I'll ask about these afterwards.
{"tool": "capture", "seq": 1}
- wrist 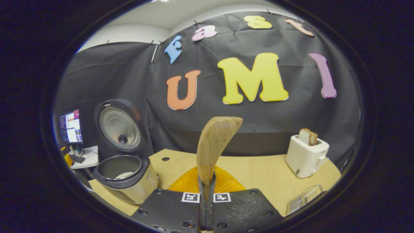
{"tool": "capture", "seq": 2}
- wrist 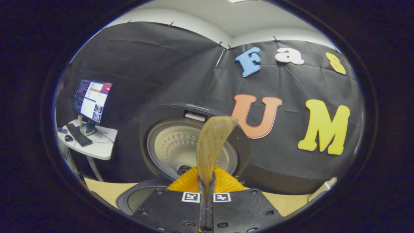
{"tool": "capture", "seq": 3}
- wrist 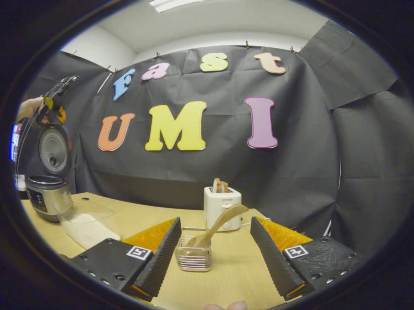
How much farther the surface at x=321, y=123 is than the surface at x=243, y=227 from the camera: 13 cm.
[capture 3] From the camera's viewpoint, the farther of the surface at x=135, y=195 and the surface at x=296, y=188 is the surface at x=135, y=195.
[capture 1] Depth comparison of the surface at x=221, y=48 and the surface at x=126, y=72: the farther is the surface at x=126, y=72.
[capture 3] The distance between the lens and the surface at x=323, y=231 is 47 cm.
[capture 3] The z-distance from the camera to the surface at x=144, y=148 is 78 cm.
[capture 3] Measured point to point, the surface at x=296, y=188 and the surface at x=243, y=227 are 36 cm apart.
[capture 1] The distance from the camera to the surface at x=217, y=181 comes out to 10 cm.
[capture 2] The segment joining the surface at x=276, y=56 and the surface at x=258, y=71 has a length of 26 cm.
